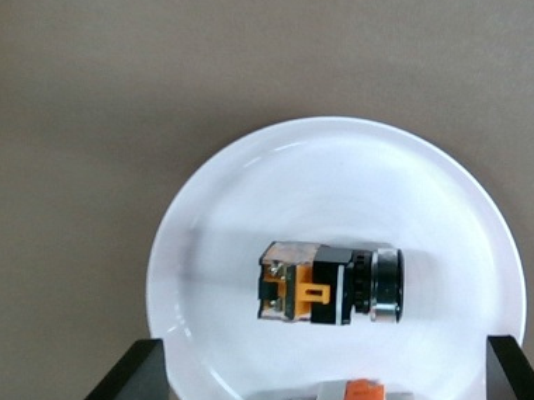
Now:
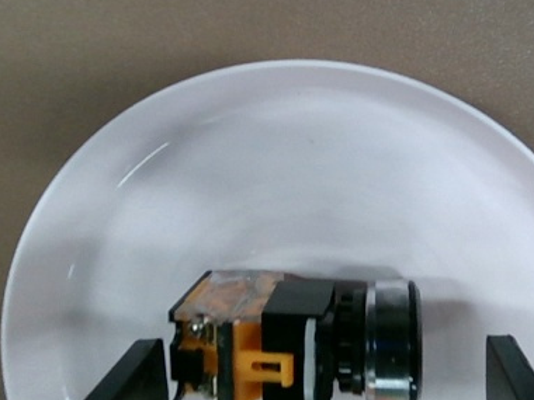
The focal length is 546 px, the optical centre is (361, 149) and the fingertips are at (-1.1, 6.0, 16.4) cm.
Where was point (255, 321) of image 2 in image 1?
[309, 265]
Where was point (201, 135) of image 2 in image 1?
[274, 157]
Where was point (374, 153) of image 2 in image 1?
[380, 172]
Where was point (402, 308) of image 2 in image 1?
[393, 263]
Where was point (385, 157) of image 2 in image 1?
[386, 175]
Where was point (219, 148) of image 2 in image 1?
[284, 165]
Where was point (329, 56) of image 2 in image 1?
[355, 114]
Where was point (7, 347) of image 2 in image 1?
[152, 283]
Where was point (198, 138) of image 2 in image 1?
[272, 159]
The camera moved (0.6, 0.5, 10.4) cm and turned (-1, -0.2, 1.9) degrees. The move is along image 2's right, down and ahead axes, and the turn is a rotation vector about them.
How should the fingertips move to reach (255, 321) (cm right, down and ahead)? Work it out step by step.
In image 1: (309, 265)
Lens distortion: small
With the camera's turn undone = (309, 265) rotated by (1, 0.2, -1.9) degrees = (315, 257)
Shift in y = 257 - 321 = -64 px
Pixels from centre = 257 - 149 = 108 px
Depth = (focal length · move down - pixels from centre · move ahead) / shift = (546 · 0.5 - 108 · 10.4) / (-64) = (273 - 1123.2) / (-64) = -850.2 / (-64) = 13.3 cm
Right of the camera = (x - centre x) · depth / focal length = (255 - 361) · 13.3 / 546 = -2.6 cm
Down from the camera = (y - centre y) · depth / focal length = (321 - 149) · 13.3 / 546 = 4.2 cm
Offset = (right, down, depth) - fingertips = (-2.6, 4.2, 13.3) - (-1.1, 6.0, 16.4) = (-1.5, -1.8, -3.1) cm
Would the fingertips close on that exact spot? no
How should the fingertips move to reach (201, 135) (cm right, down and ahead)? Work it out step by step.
In image 1: (274, 157)
Lens distortion: small
With the camera's turn undone = (274, 157) rotated by (1, 0.2, -1.9) degrees = (276, 150)
Shift in x = 276 - 201 = 75 px
Pixels from centre = 276 - 361 = -85 px
Depth = (focal length · move right - pixels from centre · move ahead) / shift = (546 · 0.6 - (-85) · 10.4) / 75 = (327.6 - (-884)) / 75 = 1211.6 / 75 = 16.2 cm
Right of the camera = (x - centre x) · depth / focal length = (201 - 361) · 16.2 / 546 = -4.7 cm
Down from the camera = (y - centre y) · depth / focal length = (135 - 149) · 16.2 / 546 = -0.4 cm
Offset = (right, down, depth) - fingertips = (-4.7, -0.4, 16.2) - (-1.1, 6.0, 16.4) = (-3.6, -6.4, -0.2) cm
Would the fingertips close on that exact spot? no
